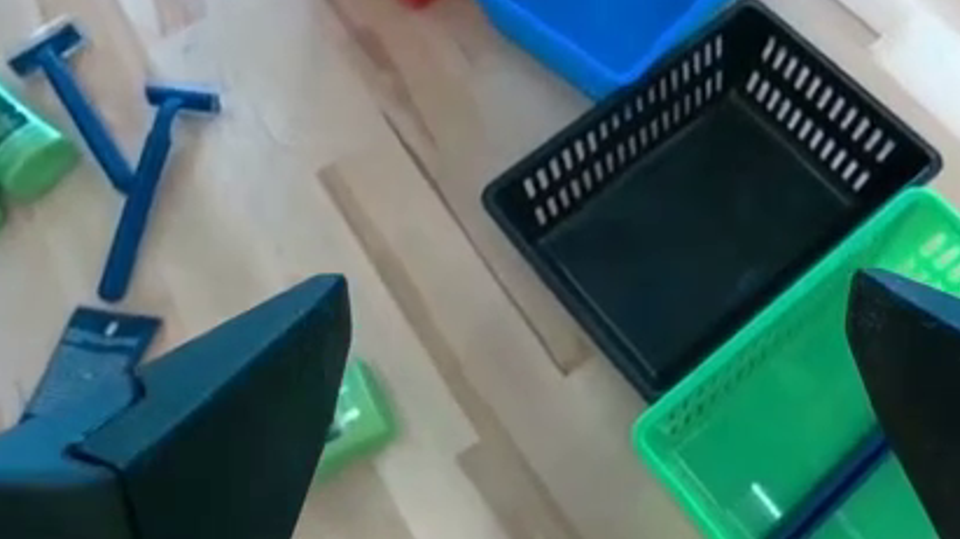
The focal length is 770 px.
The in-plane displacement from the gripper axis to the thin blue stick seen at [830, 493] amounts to 4in to the right and 6in down.
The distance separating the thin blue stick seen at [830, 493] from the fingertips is 9in.
